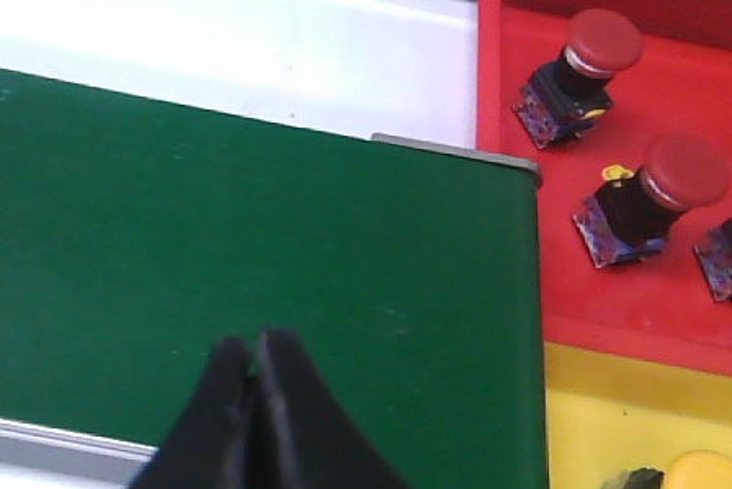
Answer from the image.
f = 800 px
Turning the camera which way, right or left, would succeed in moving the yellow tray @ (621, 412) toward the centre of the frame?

right

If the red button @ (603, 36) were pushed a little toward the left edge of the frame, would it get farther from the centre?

no

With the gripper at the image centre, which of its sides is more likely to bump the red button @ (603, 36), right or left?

right

